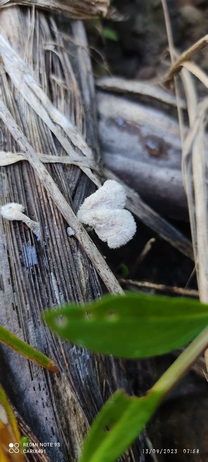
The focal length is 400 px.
Question: Next, the distance between the fuzzy white mushroom at x=108, y=214 and the thin twig at x=161, y=288. (Unit: m) Use a full sentence.
Answer: Going straight from the fuzzy white mushroom at x=108, y=214 to the thin twig at x=161, y=288 covers 0.04m.

Question: Depth-wise, the thin twig at x=161, y=288 or the fuzzy white mushroom at x=108, y=214: which comes first? Use a full sentence.
Answer: In this photo, of the thin twig at x=161, y=288 and the fuzzy white mushroom at x=108, y=214, the one closer to the camera is the fuzzy white mushroom.

